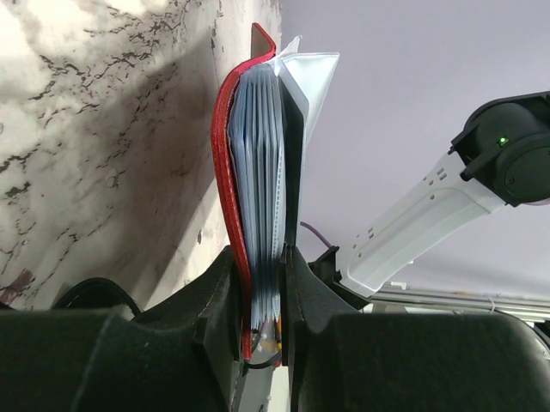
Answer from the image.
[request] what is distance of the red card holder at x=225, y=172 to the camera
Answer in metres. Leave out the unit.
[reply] 0.089
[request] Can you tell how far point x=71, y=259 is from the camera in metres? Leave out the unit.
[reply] 0.099
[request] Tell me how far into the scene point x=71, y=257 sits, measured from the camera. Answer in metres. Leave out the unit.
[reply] 0.099
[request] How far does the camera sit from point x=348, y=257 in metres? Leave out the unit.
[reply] 0.418
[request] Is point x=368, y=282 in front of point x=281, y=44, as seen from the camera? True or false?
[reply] true
